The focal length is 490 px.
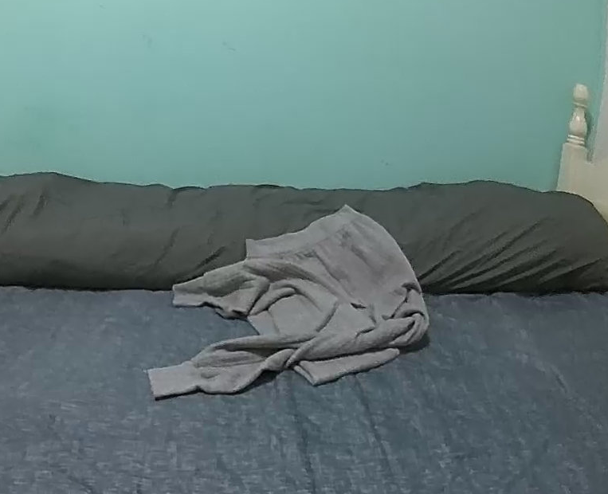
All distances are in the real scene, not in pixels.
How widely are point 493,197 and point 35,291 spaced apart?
1.09 m

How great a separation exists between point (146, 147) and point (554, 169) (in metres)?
1.18

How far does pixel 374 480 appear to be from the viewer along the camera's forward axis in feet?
1.84

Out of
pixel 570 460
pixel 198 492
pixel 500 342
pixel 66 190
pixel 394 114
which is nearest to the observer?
pixel 198 492

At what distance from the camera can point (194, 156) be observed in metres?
1.26

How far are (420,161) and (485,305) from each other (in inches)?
18.41

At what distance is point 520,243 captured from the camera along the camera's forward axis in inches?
43.07

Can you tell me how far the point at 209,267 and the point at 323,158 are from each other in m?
0.48

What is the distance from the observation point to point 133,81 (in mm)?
1179

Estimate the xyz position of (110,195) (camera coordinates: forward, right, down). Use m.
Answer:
(1.095, -0.443, -0.134)

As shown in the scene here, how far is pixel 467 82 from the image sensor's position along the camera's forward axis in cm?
128.9

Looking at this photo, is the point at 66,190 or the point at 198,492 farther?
the point at 66,190

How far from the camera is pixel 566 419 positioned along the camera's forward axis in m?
0.70

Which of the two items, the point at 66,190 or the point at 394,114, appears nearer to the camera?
the point at 66,190

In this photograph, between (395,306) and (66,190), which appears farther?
(66,190)

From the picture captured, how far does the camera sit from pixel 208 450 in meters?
0.59

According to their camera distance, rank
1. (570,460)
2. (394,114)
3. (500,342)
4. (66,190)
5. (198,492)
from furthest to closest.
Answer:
1. (394,114)
2. (66,190)
3. (500,342)
4. (570,460)
5. (198,492)

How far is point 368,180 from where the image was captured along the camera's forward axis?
52.90 inches

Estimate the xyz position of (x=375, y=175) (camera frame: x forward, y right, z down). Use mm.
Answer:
(1342, 193, -198)

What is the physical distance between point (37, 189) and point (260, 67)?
620 millimetres

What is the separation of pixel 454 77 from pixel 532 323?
2.279 feet

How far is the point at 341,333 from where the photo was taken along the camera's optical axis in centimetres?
83.1

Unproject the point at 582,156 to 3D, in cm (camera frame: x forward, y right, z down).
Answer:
(133.6, 83.6, -31.7)
